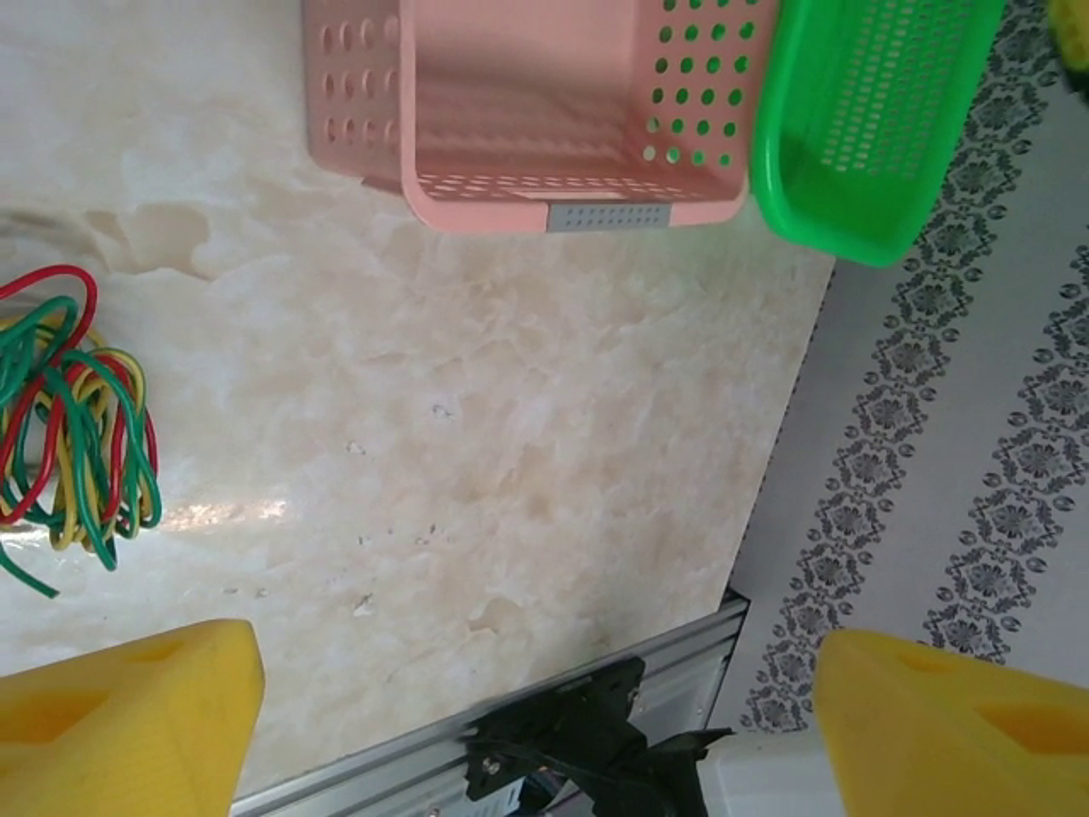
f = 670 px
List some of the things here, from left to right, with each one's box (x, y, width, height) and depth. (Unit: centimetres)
- coiled multicolored wire: [0, 266, 162, 304]; 21.4 cm
- pink plastic basket: [303, 0, 475, 231]; 31.5 cm
- green plastic basket: [750, 0, 254, 266]; 50.3 cm

